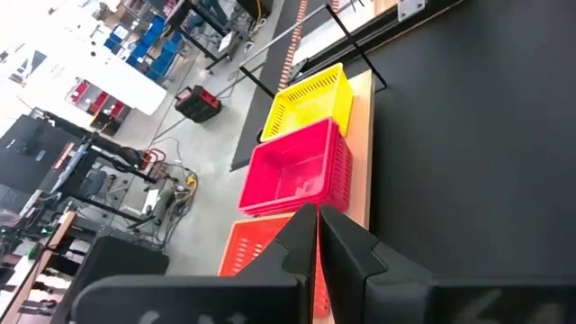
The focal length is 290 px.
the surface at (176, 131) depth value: 13.9 ft
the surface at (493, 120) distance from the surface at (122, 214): 11.6 ft
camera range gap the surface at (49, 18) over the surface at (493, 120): 12.3 ft
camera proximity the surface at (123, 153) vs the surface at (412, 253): The surface at (412, 253)
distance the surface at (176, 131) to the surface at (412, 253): 14.3 ft
